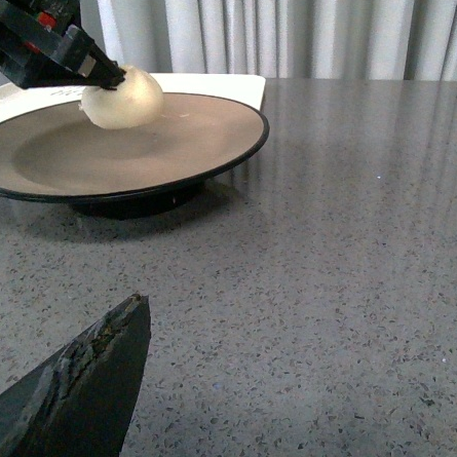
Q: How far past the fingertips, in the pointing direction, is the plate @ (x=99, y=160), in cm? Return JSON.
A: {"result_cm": 26.3}
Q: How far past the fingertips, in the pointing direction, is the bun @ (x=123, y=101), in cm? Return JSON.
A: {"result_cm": 26.7}
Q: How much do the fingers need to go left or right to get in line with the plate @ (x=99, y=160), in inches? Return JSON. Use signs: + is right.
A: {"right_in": -6.4}
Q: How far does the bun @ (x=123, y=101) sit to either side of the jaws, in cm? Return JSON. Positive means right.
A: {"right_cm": -13.3}
